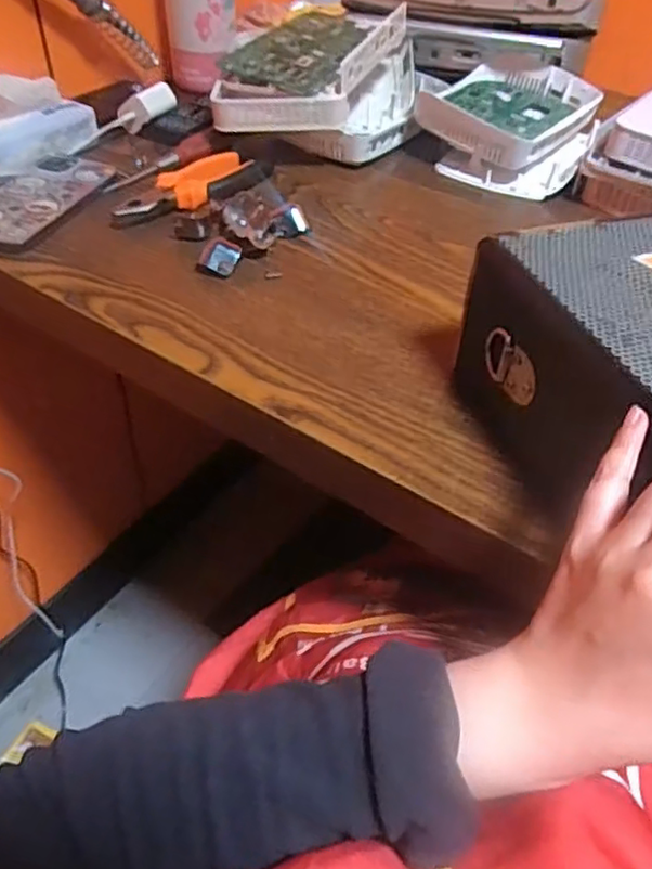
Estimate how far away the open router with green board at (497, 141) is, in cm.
66.4
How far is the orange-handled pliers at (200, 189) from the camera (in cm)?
57.0
